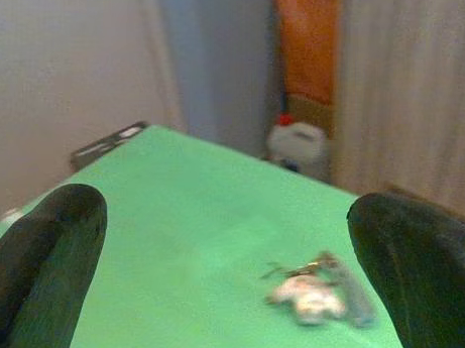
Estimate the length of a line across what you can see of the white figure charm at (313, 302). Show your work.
True span ≈ 4.8 cm
Endpoints: (283, 283), (336, 318)
Span in the image = √((336 − 283)² + (318 − 283)²) = 64 px
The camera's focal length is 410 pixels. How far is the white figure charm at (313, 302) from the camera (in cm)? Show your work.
Depth = focal length × true span / span in the image = 410 × 4.8 / 64 = 30.8 cm
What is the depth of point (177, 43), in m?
0.968
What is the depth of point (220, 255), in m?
0.400
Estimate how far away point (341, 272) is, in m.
0.353
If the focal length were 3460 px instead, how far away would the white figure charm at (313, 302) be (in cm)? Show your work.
Depth = focal length × true span / span in the image = 3460 × 4.8 / 64 = 259.5 cm
